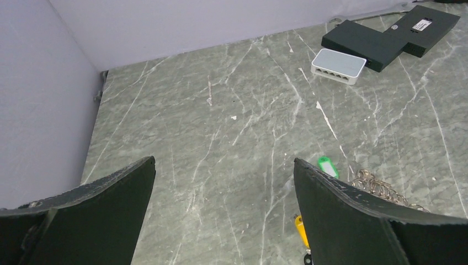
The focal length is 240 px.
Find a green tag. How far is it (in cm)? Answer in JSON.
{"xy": [324, 160], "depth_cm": 42.1}
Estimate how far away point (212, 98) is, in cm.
54.9
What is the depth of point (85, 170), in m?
0.481
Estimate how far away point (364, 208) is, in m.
0.073
